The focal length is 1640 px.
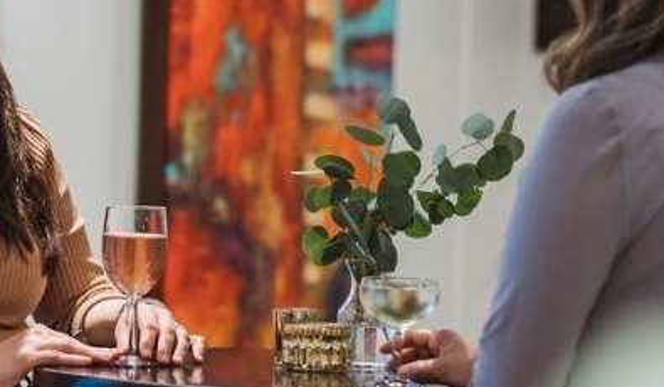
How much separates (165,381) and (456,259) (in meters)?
2.99

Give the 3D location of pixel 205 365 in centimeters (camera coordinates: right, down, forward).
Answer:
(-18, 24, 228)

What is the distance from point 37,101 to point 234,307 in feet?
2.73

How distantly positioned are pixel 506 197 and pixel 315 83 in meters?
0.98

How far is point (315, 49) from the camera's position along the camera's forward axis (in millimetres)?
4395

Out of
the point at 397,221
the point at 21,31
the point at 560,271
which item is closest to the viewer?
the point at 560,271

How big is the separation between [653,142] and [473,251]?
3.47 metres

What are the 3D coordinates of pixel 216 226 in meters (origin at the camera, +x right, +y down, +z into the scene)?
(-0.29, 0.08, 4.06)

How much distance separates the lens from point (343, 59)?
14.8 ft

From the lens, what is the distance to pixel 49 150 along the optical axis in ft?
8.51

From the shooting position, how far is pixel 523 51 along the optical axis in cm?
521

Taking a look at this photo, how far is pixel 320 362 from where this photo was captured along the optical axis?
2209 millimetres

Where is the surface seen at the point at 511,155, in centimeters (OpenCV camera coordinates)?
(24, -5, 220)

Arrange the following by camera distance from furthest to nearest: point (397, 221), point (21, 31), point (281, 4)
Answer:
1. point (281, 4)
2. point (21, 31)
3. point (397, 221)

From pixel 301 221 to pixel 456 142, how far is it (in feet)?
2.66

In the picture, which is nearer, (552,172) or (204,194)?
(552,172)

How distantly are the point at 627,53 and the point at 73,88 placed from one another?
2.21 metres

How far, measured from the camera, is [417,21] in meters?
4.83

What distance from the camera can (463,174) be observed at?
2183 millimetres

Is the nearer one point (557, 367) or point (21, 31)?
point (557, 367)

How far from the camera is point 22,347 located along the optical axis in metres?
2.11

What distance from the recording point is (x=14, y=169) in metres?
2.43
